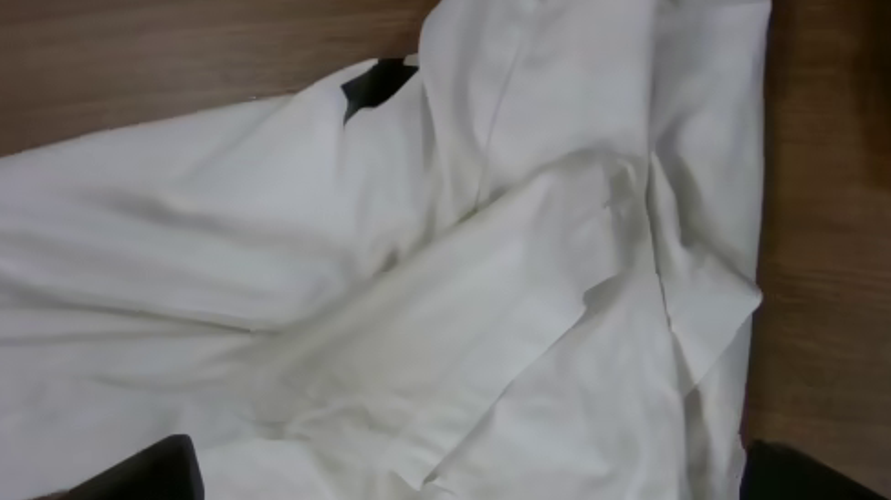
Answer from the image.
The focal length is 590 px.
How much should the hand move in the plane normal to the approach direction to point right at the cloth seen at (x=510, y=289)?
right 1.0 cm, down 3.9 cm
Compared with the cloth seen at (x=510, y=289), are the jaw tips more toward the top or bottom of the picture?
bottom
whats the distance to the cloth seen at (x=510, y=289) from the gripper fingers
roughly 14.0 cm
